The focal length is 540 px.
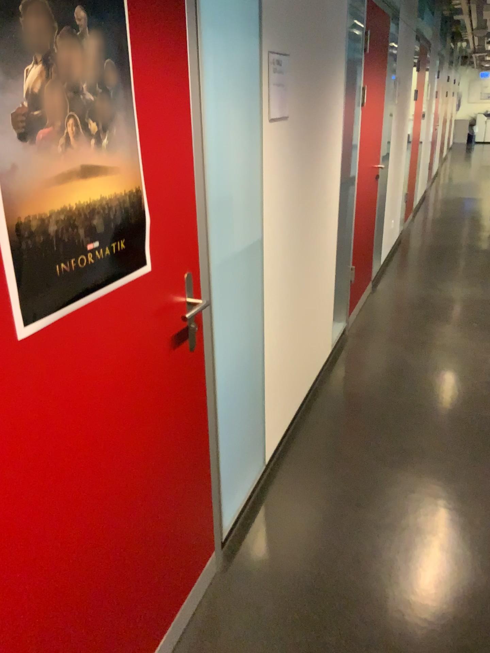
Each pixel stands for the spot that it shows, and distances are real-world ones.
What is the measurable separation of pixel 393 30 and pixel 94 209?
422cm

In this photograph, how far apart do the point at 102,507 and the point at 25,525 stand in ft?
0.85

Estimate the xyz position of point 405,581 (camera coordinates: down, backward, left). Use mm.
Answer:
(907, -1882, -560)

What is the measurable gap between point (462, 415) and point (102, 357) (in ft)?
7.48

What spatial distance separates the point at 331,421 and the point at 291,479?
544mm

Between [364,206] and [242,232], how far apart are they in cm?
261

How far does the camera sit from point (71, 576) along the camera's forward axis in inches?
45.4

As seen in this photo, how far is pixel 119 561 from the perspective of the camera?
4.38 ft

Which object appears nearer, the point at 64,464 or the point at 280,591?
the point at 64,464

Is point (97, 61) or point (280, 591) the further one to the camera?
point (280, 591)

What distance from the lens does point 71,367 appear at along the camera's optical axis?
1067 mm

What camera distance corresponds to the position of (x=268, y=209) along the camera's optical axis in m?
2.10

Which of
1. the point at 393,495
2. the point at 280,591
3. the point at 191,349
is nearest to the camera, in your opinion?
the point at 191,349

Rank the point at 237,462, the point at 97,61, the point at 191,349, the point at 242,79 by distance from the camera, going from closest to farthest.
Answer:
1. the point at 97,61
2. the point at 191,349
3. the point at 242,79
4. the point at 237,462

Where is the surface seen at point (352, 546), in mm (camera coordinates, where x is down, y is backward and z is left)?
(849, -2039, -405)

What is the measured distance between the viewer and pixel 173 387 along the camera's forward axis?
1503mm

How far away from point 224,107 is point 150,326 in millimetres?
732

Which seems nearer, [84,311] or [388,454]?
[84,311]

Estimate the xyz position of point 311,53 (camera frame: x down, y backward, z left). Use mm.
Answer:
(-1095, -2242, -278)

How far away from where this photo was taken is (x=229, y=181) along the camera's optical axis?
1738 millimetres

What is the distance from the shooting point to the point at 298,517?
2189 mm

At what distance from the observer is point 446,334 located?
3.88 meters

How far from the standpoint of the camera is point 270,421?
2438mm
